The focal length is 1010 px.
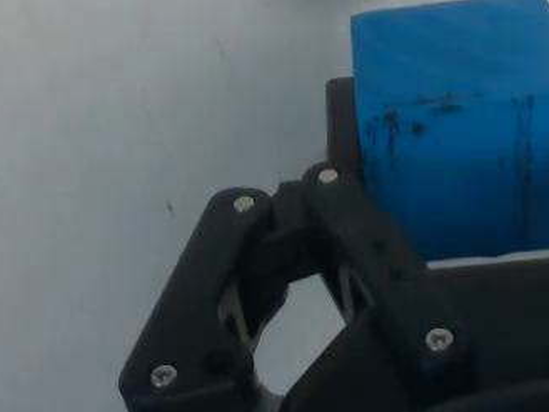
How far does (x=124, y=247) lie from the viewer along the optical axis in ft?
1.399

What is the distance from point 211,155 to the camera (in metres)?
0.403

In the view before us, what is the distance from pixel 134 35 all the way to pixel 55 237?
0.096 metres

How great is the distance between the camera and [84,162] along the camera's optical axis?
1.335ft

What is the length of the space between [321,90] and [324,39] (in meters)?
0.020

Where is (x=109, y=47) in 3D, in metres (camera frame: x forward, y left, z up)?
(0.383, 0.060, 0.058)

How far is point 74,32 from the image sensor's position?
38.0 centimetres

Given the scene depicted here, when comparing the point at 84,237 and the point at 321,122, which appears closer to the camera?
the point at 321,122

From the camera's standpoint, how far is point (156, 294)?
1.437 ft

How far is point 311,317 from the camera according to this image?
44.1 cm

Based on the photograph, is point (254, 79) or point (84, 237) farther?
point (84, 237)

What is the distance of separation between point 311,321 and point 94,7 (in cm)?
16.0

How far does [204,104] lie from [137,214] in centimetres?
5.7

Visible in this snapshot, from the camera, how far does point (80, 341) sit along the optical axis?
45.1 centimetres

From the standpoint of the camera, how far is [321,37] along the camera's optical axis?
1.238 feet

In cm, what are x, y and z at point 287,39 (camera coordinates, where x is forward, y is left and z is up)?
(37.8, -0.5, 6.1)

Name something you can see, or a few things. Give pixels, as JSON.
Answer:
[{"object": "blue cube", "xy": [466, 122]}]
